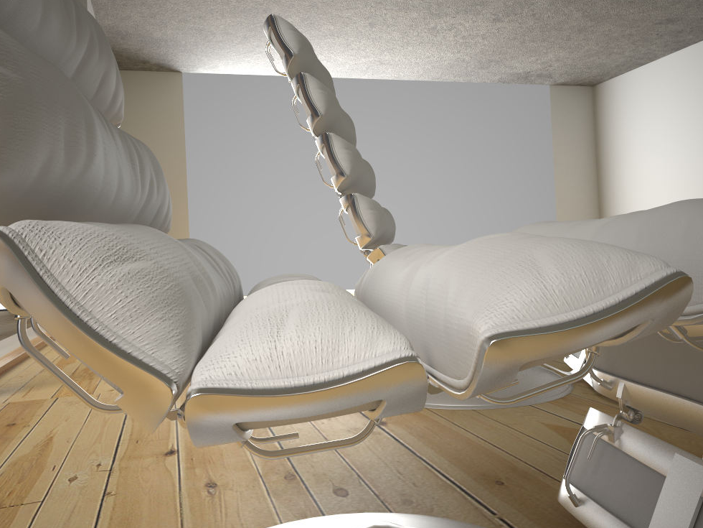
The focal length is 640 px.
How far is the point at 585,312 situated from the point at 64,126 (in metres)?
0.33

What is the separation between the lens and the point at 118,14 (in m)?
5.14

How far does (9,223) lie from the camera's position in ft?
1.31

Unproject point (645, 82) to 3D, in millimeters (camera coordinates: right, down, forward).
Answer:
(3434, -2114, 7412)

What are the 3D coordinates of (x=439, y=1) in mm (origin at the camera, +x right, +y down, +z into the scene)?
(729, -2172, 5227)

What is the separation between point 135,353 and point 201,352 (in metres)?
0.07

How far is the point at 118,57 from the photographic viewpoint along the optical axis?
622 cm

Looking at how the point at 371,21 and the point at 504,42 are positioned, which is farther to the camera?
the point at 504,42

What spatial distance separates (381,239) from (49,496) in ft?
3.24

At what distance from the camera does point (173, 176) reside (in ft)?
22.2

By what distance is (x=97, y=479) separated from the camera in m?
1.11

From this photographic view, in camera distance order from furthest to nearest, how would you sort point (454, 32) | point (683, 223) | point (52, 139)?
1. point (454, 32)
2. point (683, 223)
3. point (52, 139)

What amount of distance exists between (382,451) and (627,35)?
20.9 ft

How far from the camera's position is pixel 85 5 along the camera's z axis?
180 inches

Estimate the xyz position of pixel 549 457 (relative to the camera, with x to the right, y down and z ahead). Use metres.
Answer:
(0.34, 0.34, 1.12)

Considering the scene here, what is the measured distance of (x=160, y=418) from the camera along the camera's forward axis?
324 mm

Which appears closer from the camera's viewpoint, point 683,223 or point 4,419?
point 683,223

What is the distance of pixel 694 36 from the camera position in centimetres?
647

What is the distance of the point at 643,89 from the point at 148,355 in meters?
8.22

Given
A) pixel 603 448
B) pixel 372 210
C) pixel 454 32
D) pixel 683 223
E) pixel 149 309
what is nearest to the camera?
pixel 149 309

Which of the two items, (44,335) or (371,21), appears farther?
(371,21)

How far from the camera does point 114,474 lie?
114 cm

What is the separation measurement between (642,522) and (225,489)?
62cm
